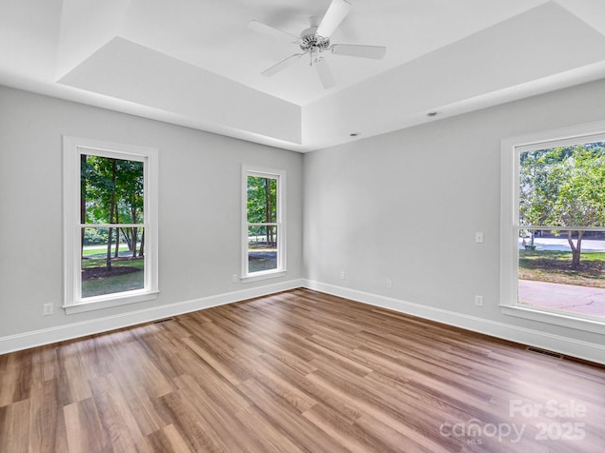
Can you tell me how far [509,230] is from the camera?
316 centimetres

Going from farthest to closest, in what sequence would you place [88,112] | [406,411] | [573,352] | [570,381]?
[88,112] → [573,352] → [570,381] → [406,411]

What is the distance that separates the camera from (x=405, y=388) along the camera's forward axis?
2.22 meters

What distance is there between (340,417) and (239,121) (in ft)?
12.0

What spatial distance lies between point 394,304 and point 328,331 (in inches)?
51.7

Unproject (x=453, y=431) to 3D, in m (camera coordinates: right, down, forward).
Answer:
(0.92, 1.26, 1.77)

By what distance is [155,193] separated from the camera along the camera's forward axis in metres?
3.78

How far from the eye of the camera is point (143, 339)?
10.4 feet

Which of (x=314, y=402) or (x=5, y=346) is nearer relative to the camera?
(x=314, y=402)

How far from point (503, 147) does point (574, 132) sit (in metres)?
0.56

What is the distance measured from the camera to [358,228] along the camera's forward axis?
4.65m

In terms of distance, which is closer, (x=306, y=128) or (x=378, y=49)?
(x=378, y=49)

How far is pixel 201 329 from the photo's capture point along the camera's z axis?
3.44 meters

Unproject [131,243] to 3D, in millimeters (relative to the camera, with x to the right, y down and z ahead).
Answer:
(-2180, 213, 3687)

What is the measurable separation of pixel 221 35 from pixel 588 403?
4.27 m

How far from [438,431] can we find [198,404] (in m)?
1.59

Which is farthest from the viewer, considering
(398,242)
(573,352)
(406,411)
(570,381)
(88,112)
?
(398,242)

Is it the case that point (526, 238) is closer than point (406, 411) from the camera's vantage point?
No

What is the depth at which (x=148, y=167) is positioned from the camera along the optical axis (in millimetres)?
3762

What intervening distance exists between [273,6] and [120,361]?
3418mm

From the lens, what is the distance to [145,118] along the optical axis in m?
3.69

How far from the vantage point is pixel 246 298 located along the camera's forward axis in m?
4.74

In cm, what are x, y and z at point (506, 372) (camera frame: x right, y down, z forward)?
(172, 124, 244)
